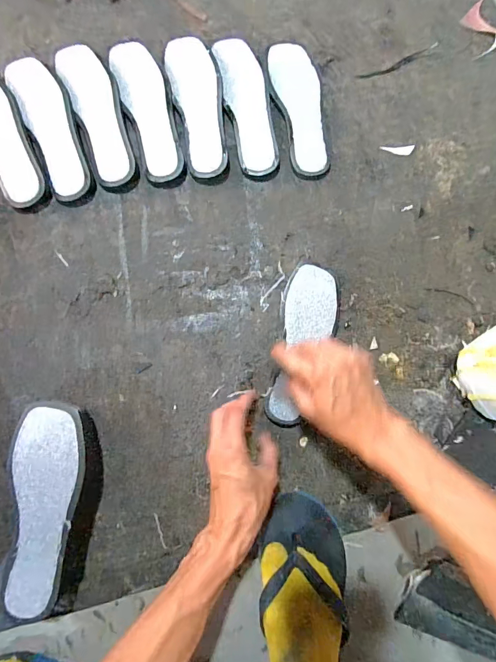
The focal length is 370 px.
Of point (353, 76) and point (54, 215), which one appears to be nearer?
point (54, 215)

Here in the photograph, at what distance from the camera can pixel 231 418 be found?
0.441 m

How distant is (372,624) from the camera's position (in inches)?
18.86

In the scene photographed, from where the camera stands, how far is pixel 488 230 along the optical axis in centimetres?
57.4

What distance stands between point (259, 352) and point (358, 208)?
274 mm

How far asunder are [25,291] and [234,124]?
394 millimetres

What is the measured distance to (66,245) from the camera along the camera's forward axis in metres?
0.527

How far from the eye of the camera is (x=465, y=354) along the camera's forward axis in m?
0.509

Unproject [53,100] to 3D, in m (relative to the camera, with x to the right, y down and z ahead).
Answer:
(-0.282, -0.334, 0.533)

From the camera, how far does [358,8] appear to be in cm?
60.6

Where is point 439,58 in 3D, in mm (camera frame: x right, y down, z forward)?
(321, -457, 601)

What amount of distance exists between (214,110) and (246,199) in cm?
13.9

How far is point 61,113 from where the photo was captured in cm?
53.3

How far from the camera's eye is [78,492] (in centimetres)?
43.9

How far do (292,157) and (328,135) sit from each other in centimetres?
6.6

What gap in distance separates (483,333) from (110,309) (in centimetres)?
55.1

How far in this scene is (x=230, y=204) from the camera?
0.556 metres

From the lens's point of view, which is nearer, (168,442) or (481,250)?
(168,442)

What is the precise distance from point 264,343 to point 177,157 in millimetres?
307

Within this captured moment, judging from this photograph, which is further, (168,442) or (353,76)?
(353,76)

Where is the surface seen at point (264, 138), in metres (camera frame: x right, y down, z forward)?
(0.026, -0.297, 0.559)
